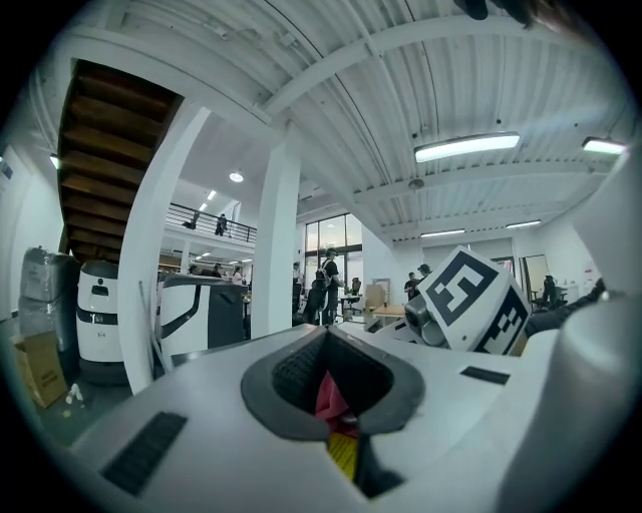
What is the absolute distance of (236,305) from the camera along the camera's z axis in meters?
1.163

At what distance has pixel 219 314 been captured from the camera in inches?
40.51

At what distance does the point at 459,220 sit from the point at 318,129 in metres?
4.078

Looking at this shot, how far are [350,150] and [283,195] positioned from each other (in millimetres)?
1175

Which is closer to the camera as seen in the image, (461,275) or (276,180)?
(461,275)

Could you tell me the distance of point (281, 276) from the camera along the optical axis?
1051 millimetres

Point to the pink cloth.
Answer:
(330, 396)

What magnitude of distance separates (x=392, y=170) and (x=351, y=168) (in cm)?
61.2

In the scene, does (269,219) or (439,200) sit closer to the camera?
(269,219)

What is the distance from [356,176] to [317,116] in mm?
1123

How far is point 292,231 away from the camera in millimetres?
1192

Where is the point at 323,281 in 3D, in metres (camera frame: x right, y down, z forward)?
(-0.020, 0.460, 2.412)

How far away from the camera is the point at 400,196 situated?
102.69 inches

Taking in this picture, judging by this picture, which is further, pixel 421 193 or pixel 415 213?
pixel 415 213

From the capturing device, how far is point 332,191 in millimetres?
2157

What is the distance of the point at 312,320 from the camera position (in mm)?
2250

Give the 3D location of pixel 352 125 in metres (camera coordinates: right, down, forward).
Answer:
(0.291, -1.332, 1.303)

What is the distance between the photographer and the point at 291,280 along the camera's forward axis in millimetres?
1131
